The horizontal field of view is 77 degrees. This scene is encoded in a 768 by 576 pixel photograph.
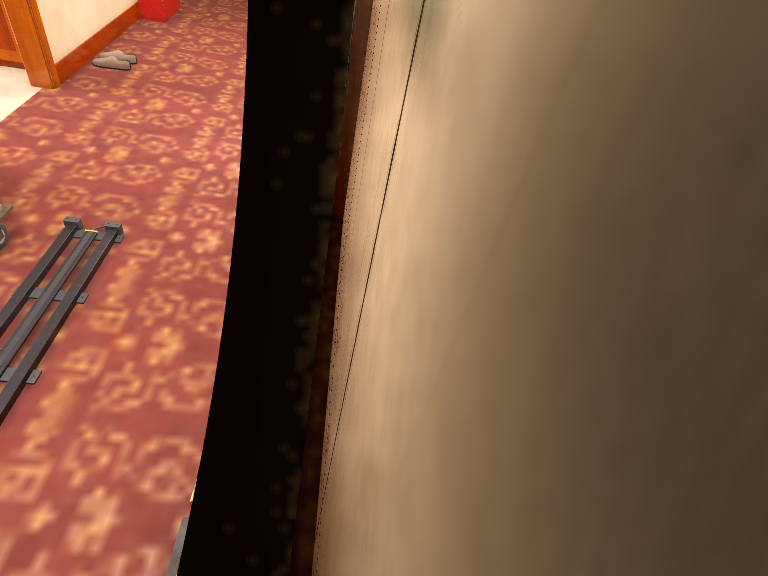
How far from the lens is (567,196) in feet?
0.458

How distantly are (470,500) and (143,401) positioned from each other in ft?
6.301

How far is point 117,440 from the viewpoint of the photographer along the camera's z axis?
5.598ft

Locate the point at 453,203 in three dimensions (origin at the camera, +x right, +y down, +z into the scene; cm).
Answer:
(3.9, -4.7, 27.1)

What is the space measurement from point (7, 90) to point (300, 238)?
167.55 inches

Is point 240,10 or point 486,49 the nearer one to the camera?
point 486,49

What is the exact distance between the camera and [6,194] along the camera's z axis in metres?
2.512

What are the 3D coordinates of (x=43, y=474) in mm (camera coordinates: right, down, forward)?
(-1117, 612, 1587)

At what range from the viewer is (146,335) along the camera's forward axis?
2040 millimetres

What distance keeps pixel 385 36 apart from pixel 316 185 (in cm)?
104.7

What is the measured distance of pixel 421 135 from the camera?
40.7 cm

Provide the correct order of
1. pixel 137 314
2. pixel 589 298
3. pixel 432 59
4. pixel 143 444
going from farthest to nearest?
pixel 137 314 → pixel 143 444 → pixel 432 59 → pixel 589 298

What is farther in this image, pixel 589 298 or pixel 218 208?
pixel 218 208

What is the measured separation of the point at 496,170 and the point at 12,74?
14.446 feet

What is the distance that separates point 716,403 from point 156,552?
5.837 feet

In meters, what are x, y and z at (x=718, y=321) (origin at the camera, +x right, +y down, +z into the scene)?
(0.056, 0.006, 0.082)

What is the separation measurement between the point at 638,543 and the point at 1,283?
2.642 meters

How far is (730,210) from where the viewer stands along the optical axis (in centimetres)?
8.2

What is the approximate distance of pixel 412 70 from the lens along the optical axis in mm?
515

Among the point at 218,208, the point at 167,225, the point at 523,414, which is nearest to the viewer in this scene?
the point at 523,414

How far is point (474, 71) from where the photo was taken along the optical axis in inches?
10.22

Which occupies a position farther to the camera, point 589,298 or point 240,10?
point 240,10

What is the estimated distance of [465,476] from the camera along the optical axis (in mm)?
198
